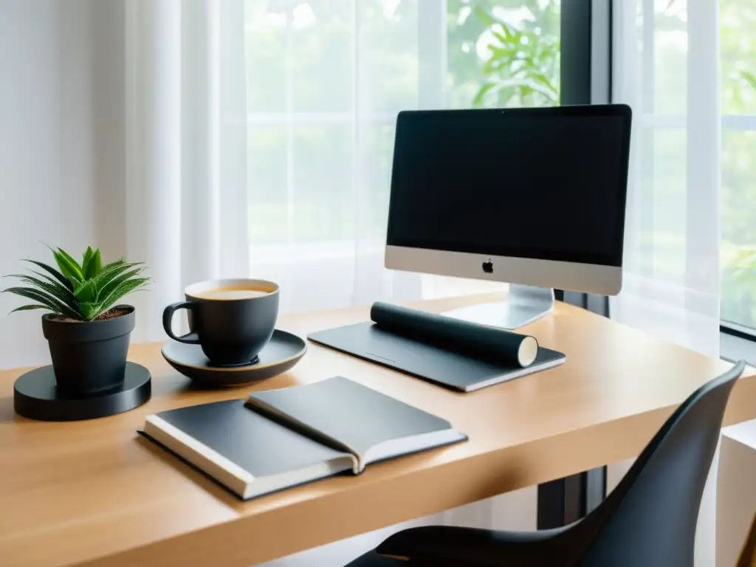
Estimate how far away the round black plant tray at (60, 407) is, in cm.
101.1
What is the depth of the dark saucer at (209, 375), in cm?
113.0
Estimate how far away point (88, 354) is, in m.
1.009
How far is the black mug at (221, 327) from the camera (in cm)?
110.6
